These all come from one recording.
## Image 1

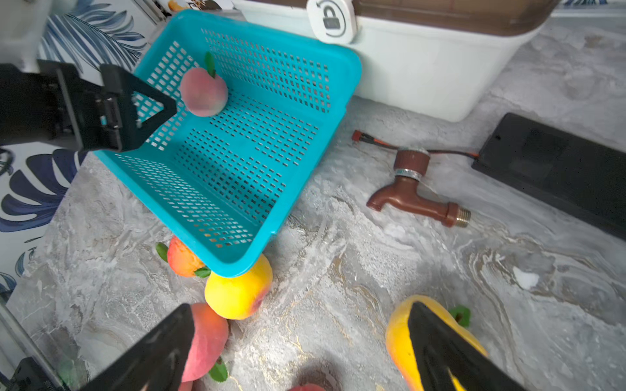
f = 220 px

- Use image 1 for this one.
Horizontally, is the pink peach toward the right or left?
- Left.
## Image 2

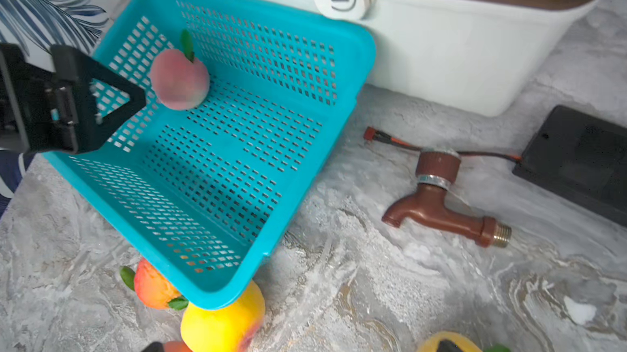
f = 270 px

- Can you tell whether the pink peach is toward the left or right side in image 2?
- Left.
